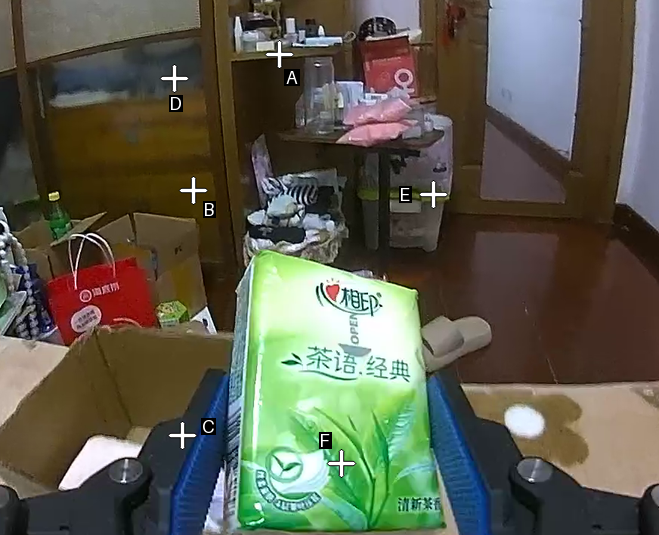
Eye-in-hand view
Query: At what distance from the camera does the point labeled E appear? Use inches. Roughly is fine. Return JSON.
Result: {"estimate_in": 58}
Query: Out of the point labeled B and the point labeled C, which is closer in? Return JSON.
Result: {"estimate": "point labeled C"}
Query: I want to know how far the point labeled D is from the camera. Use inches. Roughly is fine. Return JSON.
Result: {"estimate_in": 49}
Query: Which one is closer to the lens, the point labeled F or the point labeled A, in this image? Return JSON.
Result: {"estimate": "point labeled F"}
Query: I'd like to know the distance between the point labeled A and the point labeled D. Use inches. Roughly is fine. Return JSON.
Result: {"estimate_in": 14}
